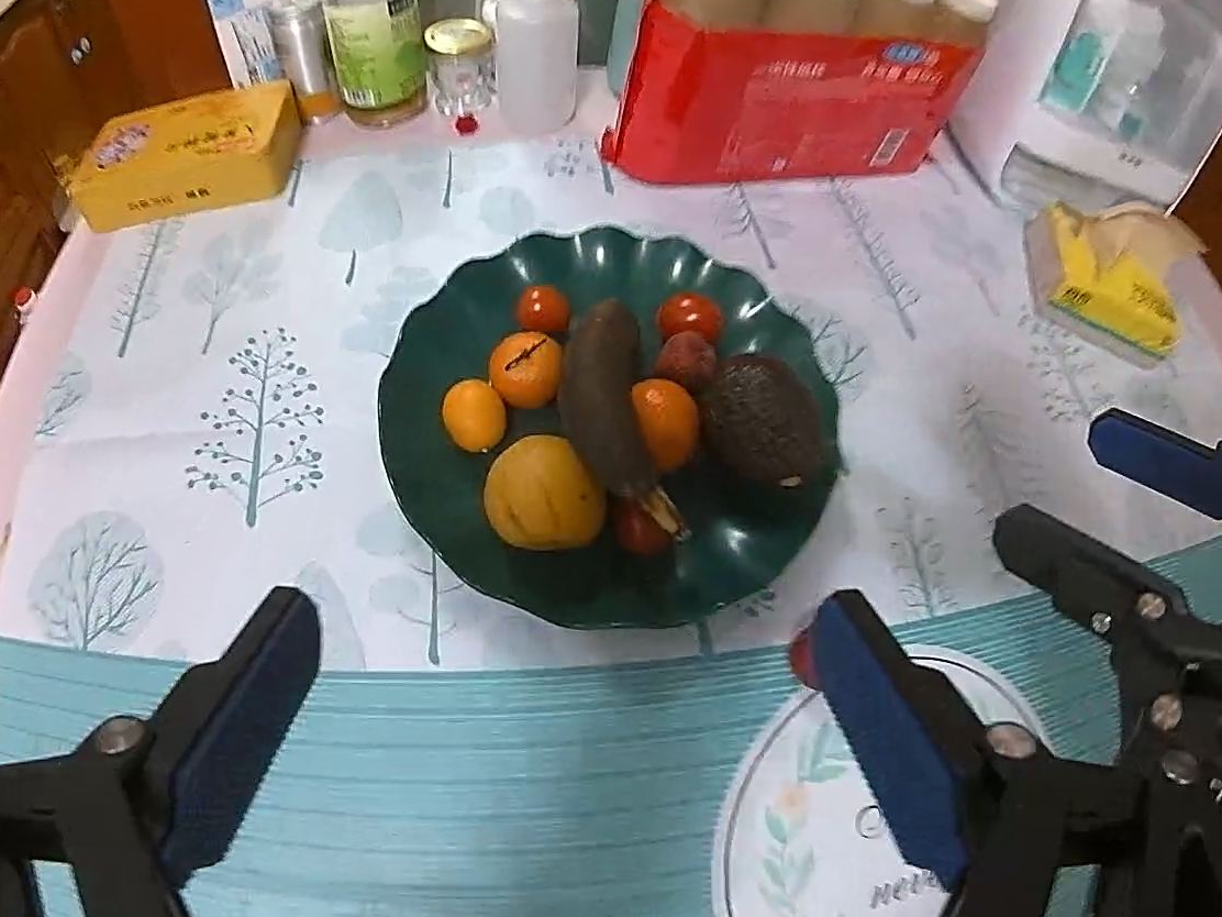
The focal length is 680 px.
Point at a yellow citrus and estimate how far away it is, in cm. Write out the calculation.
Pixel: (543, 496)
Endpoints: (482, 493), (603, 493)
Size in the image = 603 - 482 = 121 px
Actual size ≈ 5.2 cm
Depth = focal length * actual size / size in the image = 680 * 5.2 / 121 = 29.2 cm
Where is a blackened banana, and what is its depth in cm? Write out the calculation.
Pixel: (603, 391)
Endpoints: (557, 407), (631, 398)
Size in the image = sqrt((631 - 557)^2 + (407 - 398)^2) = 75 px
Actual size ≈ 3.3 cm
Depth = focal length * actual size / size in the image = 680 * 3.3 / 75 = 29.9 cm
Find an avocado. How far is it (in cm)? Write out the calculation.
Pixel: (761, 419)
Endpoints: (740, 355), (785, 487)
Size in the image = sqrt((785 - 740)^2 + (487 - 355)^2) = 139 px
Actual size ≈ 6.6 cm
Depth = focal length * actual size / size in the image = 680 * 6.6 / 139 = 32.3 cm
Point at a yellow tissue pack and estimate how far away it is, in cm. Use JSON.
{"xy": [1112, 287], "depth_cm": 36.9}
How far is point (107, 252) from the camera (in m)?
0.43
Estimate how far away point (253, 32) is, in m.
0.46
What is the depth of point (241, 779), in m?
0.08
